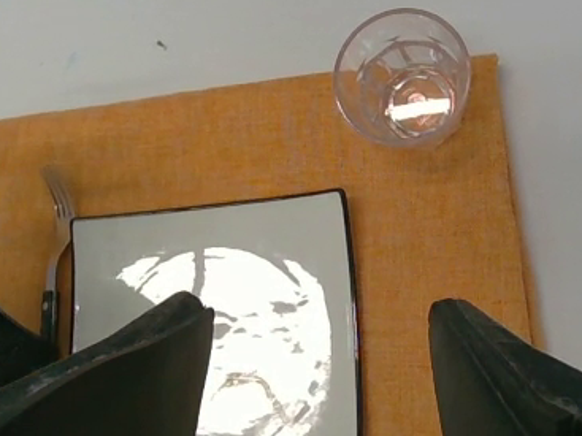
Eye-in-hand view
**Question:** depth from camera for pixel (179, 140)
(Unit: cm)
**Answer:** The camera is 49.3 cm from pixel (179, 140).

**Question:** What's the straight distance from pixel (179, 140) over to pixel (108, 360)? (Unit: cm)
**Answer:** Approximately 40.8 cm.

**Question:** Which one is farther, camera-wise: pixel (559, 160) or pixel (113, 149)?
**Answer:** I'd go with pixel (113, 149).

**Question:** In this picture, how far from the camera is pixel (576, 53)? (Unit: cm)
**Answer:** Looks like 44.1 cm.

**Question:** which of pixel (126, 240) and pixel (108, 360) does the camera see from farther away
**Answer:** It's pixel (126, 240).

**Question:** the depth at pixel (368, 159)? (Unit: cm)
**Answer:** Looks like 45.5 cm.

